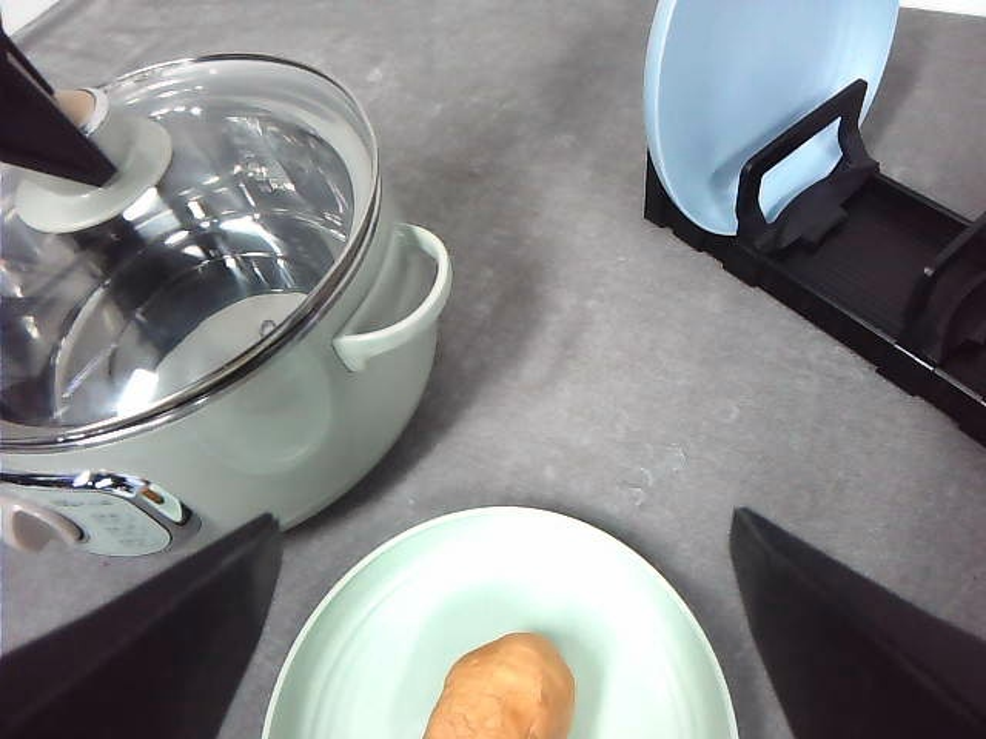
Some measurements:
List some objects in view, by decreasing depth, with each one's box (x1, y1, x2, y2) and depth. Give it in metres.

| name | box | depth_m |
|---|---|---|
| light green electric pot | [0, 55, 451, 556] | 0.439 |
| black dish rack | [644, 80, 986, 445] | 0.422 |
| light blue plate | [644, 0, 898, 236] | 0.397 |
| light green plate | [263, 508, 738, 739] | 0.332 |
| orange bread roll | [424, 633, 575, 739] | 0.273 |

